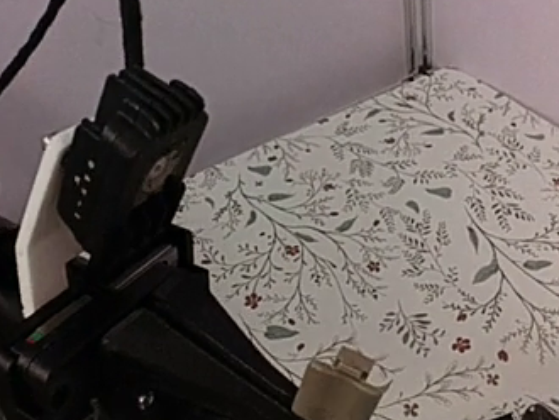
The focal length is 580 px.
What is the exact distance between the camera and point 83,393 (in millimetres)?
179

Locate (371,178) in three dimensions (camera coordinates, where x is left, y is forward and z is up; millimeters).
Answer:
(-110, 682, 37)

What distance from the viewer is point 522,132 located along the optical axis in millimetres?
699

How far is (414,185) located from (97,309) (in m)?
0.53

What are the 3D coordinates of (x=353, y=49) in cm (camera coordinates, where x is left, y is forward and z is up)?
(-11.0, 83.3, 23.8)

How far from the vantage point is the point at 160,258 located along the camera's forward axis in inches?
8.62

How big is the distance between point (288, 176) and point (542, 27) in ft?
1.23

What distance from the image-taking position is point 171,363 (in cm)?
17.8

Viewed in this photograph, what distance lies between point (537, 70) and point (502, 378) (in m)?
0.43

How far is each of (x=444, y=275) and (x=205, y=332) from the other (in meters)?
0.41

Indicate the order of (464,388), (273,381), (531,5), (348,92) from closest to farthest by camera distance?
(273,381), (464,388), (531,5), (348,92)

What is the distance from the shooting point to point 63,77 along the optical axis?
64.9 centimetres

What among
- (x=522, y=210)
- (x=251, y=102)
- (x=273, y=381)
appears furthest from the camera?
(x=251, y=102)

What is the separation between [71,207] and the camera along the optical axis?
160mm

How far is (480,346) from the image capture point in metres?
0.49

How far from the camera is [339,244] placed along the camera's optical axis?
2.008 feet

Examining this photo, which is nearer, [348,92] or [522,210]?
[522,210]

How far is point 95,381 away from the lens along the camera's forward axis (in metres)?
0.18

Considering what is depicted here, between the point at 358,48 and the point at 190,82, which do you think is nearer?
the point at 190,82

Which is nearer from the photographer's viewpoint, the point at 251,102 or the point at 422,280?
the point at 422,280

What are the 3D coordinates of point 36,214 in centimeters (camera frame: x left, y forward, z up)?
(7.5, 16.9, -0.3)

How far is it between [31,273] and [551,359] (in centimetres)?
44.3
